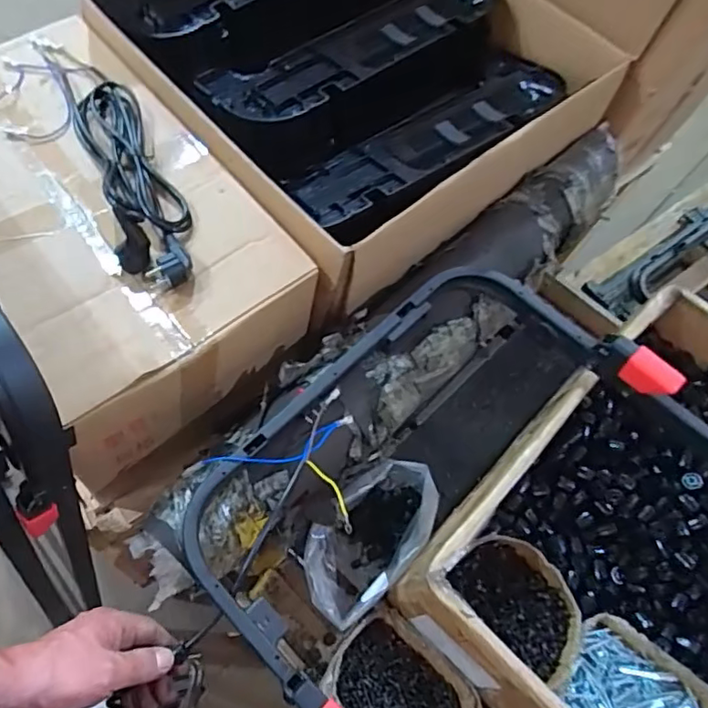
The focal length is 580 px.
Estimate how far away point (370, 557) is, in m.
0.671
